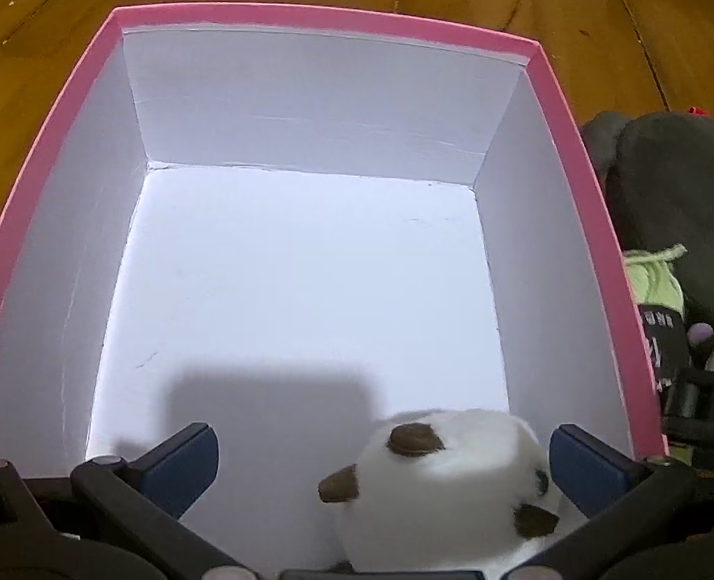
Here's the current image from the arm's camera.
In this image, which is closer: the spot at pixel (574, 12) or the spot at pixel (15, 251)?
A: the spot at pixel (574, 12) B: the spot at pixel (15, 251)
B

Now determine: the spot at pixel (579, 213) or the spot at pixel (504, 307), which is farther from the camera?
A: the spot at pixel (579, 213) B: the spot at pixel (504, 307)
B

Work out which of the spot at pixel (636, 51) and the spot at pixel (181, 421) is closer to the camera.
A: the spot at pixel (636, 51) B: the spot at pixel (181, 421)
B

